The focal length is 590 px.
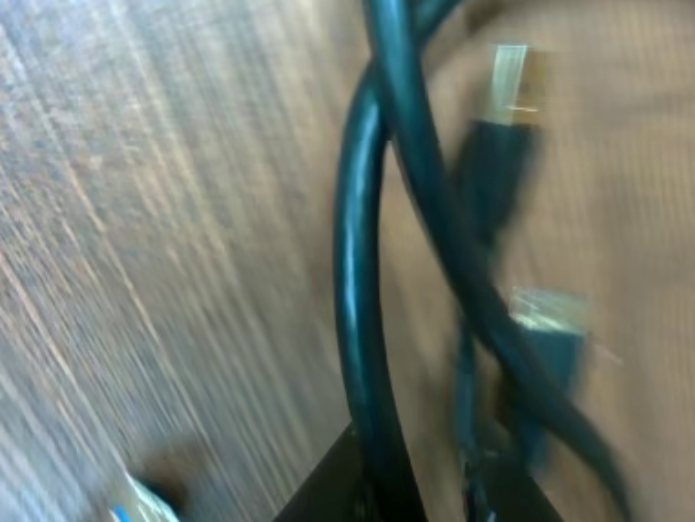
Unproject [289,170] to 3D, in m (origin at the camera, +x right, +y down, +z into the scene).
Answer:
(-0.009, -0.015, 0.100)

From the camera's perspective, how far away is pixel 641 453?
132 millimetres

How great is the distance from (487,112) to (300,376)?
5.9 cm

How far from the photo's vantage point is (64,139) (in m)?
0.094

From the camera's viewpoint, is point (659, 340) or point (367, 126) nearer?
point (367, 126)

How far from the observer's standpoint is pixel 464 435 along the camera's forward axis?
0.122 meters

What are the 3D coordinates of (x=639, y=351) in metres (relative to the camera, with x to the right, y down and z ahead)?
(0.064, 0.020, 0.123)

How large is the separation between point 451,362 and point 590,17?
7.0 cm

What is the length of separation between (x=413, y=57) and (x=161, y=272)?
54 mm

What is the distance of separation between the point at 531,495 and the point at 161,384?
0.068 m

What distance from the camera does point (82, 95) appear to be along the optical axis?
9.2cm

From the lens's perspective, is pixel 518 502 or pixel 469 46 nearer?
pixel 518 502

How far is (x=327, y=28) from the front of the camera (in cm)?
9.4

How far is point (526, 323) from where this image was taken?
0.116 meters

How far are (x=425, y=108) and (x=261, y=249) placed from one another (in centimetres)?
3.6

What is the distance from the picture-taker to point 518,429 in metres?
0.123

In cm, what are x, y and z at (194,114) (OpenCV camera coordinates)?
(-2.3, -2.3, 9.5)

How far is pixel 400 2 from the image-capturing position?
0.090 meters

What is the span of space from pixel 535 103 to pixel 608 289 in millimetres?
42

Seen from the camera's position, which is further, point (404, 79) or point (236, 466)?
point (236, 466)

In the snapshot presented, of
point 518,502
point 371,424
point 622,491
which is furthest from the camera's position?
point 622,491

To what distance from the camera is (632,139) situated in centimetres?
10.7

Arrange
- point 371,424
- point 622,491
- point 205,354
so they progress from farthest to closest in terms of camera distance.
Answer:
point 622,491
point 205,354
point 371,424
